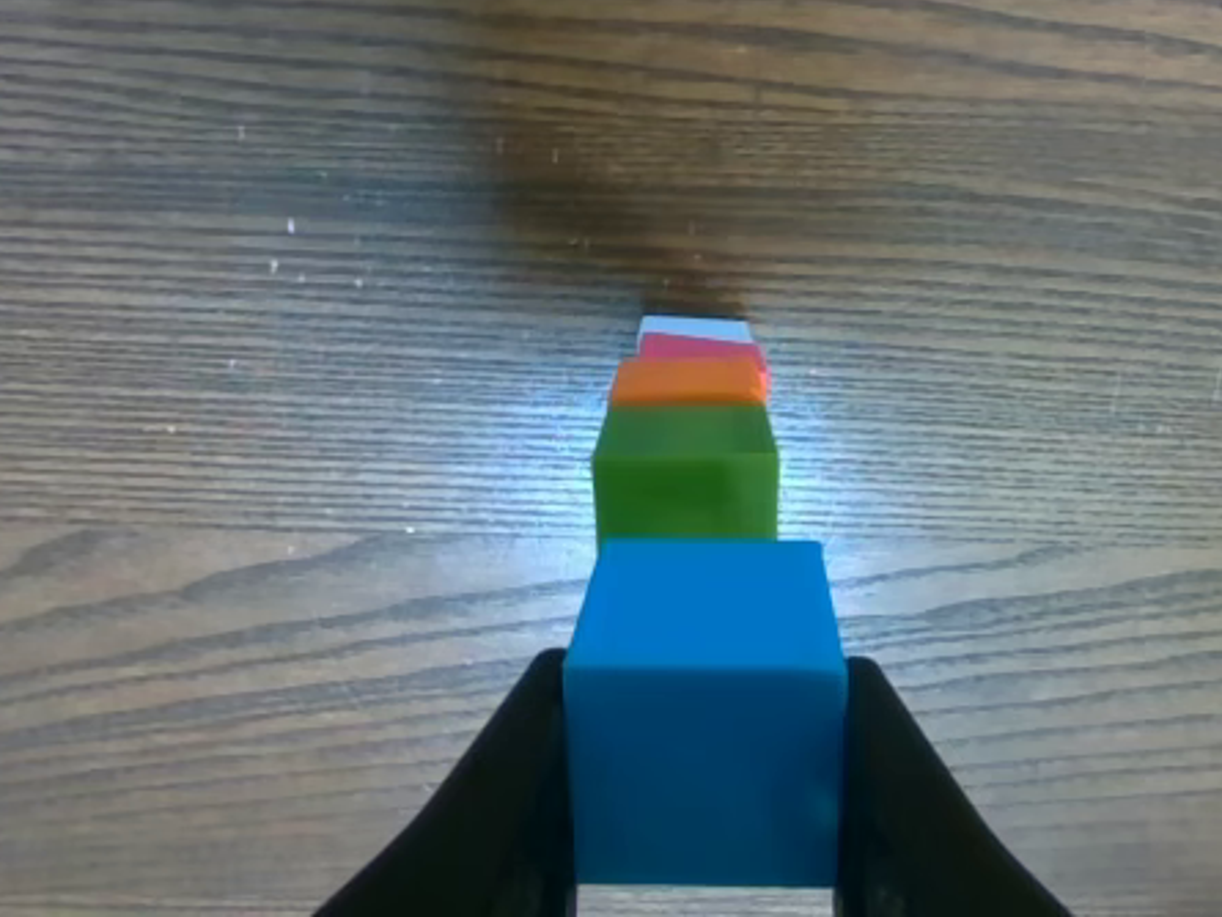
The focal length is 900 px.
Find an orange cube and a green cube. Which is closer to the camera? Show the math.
Orange cube: at (693, 374), depth ≈ 15.5 cm
Green cube: at (685, 473), depth ≈ 12.9 cm
Compare the depths: 12.9 < 15.5
Closer to the camera: green cube
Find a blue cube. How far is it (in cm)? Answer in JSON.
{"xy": [707, 712], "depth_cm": 8.0}
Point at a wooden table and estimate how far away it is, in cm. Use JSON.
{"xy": [160, 259], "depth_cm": 21.6}
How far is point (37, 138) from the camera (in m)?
0.207
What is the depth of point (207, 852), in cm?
26.7
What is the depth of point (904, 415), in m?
0.230
